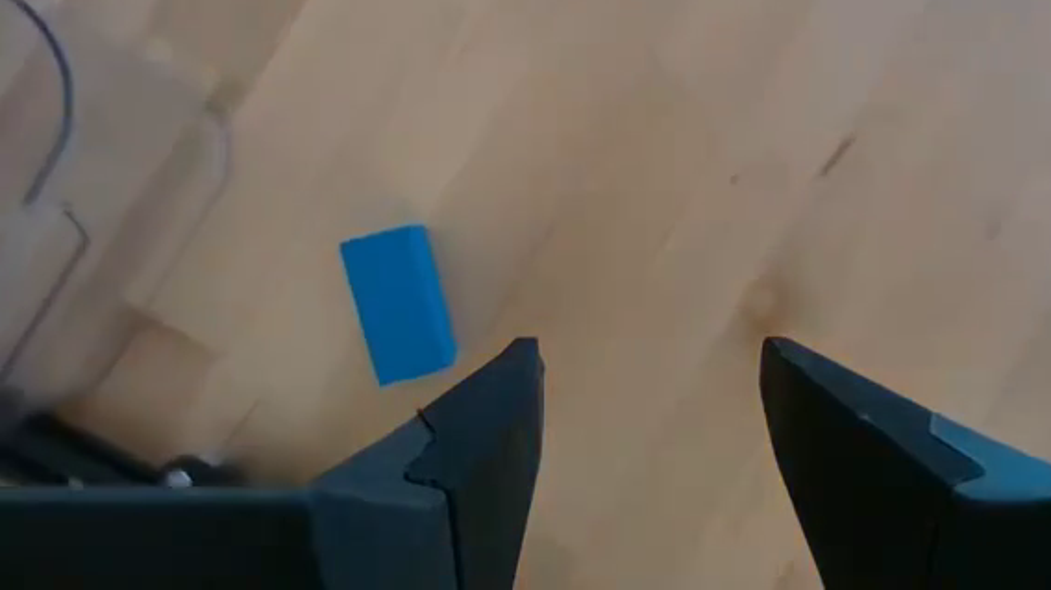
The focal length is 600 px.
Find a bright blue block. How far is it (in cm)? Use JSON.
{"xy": [396, 302], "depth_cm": 24.3}
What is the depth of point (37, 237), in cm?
24.5
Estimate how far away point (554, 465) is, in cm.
28.4
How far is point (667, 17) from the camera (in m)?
0.273
